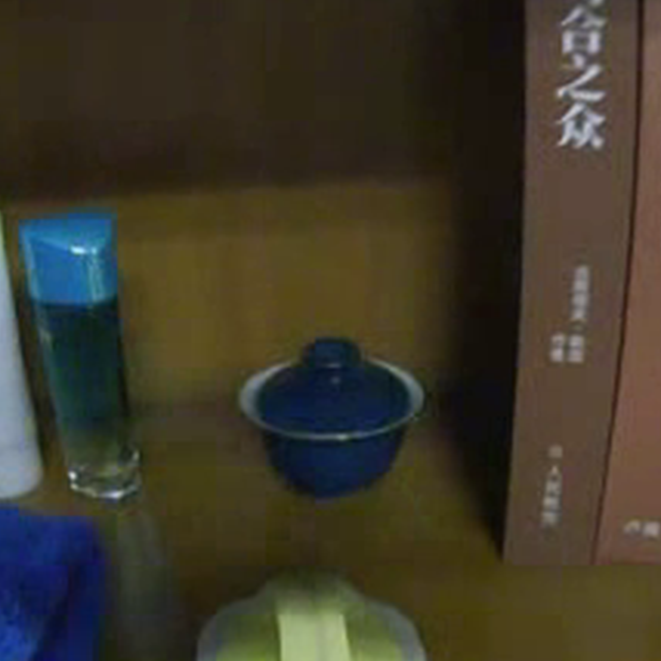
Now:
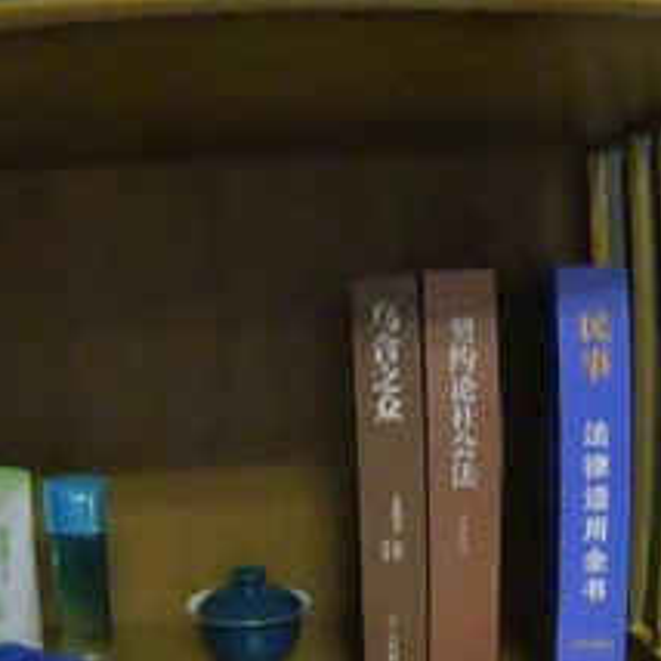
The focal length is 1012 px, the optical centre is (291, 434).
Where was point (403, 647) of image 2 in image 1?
[566, 487]
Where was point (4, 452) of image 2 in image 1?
out of view
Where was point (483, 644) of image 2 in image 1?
out of view
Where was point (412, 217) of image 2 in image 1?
out of view
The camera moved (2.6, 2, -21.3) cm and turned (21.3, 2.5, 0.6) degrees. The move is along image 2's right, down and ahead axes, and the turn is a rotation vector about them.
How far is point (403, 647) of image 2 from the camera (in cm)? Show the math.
Match in image 1: (566, 487)
Lens distortion: too large to triangulate
Depth ≈ 55.3 cm
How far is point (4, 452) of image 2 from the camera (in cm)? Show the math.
Match in image 1: out of view, so can't triangulate
Depth ≈ 69.6 cm
